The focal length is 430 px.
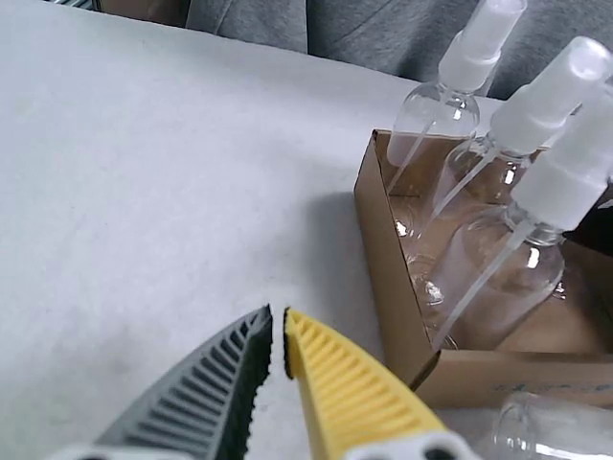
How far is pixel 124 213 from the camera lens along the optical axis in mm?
260

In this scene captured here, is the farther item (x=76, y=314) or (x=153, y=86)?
(x=153, y=86)

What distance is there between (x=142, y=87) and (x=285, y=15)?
164mm

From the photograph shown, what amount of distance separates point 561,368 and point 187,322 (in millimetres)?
173

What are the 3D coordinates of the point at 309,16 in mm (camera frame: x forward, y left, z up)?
(432, -3, 214)

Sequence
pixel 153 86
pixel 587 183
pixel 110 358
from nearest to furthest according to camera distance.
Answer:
pixel 587 183, pixel 110 358, pixel 153 86

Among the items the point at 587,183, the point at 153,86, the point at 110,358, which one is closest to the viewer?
the point at 587,183

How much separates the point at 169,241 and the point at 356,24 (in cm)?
29.3

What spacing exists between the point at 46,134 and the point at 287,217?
0.567 ft

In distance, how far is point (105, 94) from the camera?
13.01 inches

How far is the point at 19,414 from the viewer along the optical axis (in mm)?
181

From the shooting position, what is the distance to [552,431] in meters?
0.210

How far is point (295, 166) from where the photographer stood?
31.4 cm

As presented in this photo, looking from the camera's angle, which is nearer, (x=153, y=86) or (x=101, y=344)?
(x=101, y=344)

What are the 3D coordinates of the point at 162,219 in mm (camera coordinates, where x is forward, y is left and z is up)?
(262, 88, 7)

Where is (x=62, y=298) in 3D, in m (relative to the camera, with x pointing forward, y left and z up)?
(0.218, 0.123, -0.034)

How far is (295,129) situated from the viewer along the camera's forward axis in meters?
0.342

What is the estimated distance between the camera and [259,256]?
255mm

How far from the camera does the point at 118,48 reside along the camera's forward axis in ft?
1.214

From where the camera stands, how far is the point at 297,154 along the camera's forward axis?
1.057ft

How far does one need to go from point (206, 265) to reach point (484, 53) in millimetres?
175

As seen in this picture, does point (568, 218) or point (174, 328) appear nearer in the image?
point (568, 218)

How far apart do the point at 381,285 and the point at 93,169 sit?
19.7cm
